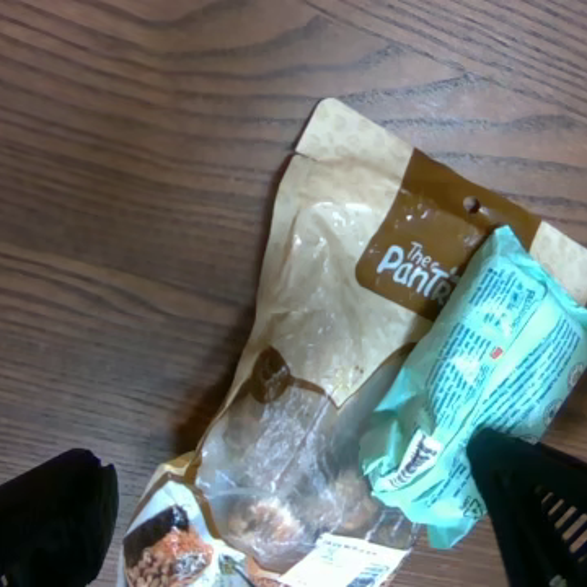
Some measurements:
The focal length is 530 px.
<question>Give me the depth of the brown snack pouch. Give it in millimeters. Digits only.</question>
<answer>219</answer>
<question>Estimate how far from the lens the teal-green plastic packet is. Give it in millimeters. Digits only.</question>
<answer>212</answer>
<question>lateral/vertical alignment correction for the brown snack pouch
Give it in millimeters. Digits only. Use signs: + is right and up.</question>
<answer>(-42, -103)</answer>
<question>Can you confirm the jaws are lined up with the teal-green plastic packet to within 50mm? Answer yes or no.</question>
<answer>no</answer>
